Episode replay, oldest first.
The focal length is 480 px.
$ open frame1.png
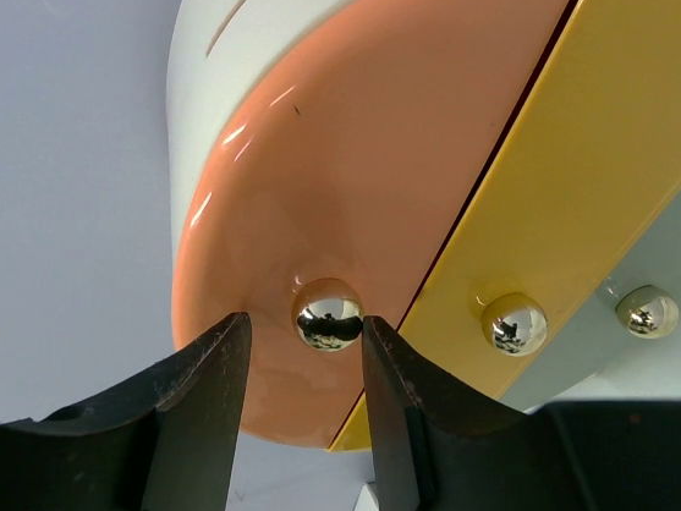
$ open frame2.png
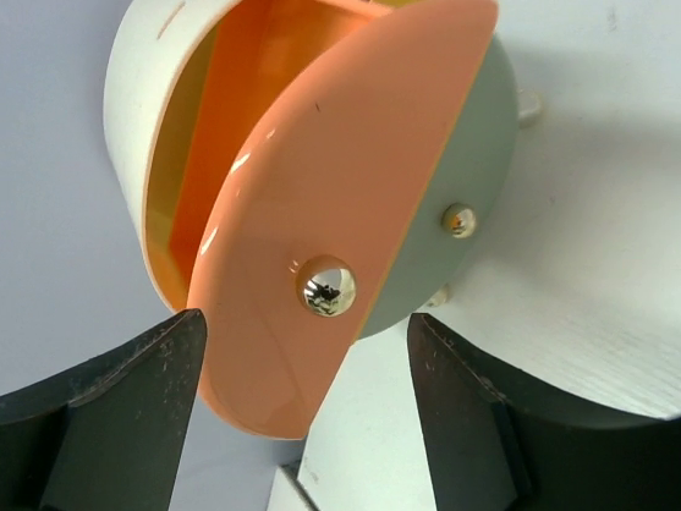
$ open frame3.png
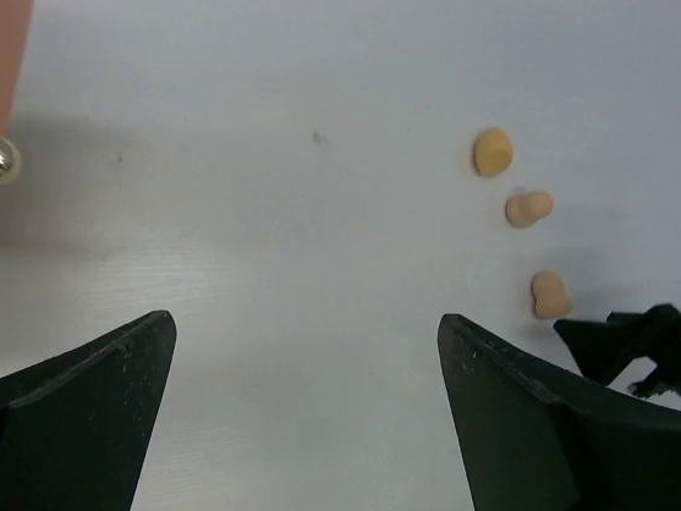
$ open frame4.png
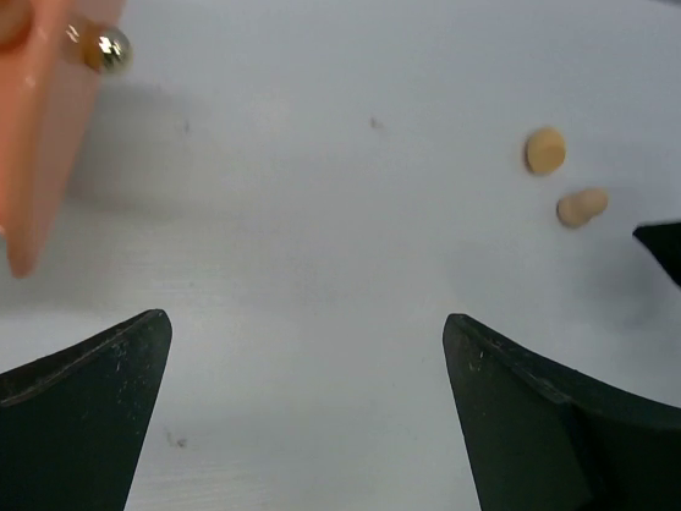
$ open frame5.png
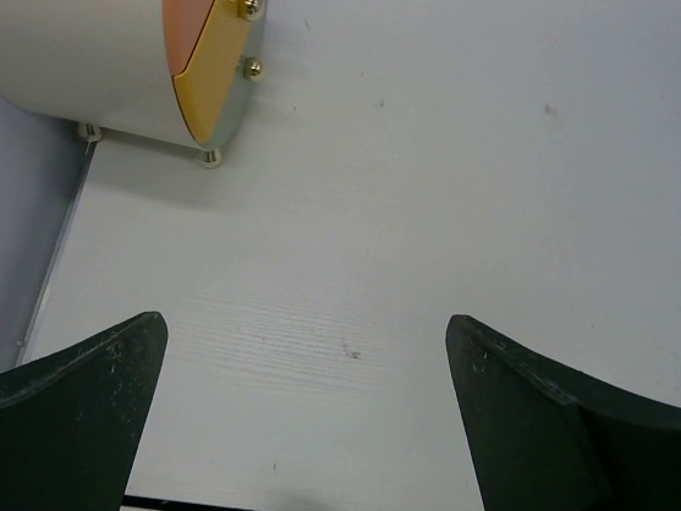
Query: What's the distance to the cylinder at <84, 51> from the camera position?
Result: roughly 29.3 cm
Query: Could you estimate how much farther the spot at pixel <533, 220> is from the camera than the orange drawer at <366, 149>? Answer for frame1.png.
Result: roughly 3.0 cm
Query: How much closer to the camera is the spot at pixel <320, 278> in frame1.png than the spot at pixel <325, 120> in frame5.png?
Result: 35.5 cm
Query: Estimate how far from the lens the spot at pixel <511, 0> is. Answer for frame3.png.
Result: roughly 60.9 cm
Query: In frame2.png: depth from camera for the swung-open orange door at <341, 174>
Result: roughly 17.7 cm
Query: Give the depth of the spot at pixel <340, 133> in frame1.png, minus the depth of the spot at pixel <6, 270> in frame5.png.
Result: -30.5 cm
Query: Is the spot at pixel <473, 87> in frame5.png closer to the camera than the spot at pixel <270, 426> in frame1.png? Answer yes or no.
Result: no
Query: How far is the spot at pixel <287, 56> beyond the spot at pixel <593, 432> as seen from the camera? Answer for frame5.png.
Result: roughly 45.6 cm
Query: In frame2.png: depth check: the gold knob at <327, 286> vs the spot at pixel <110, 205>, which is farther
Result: the spot at pixel <110, 205>
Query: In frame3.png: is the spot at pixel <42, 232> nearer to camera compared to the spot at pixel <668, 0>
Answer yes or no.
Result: yes
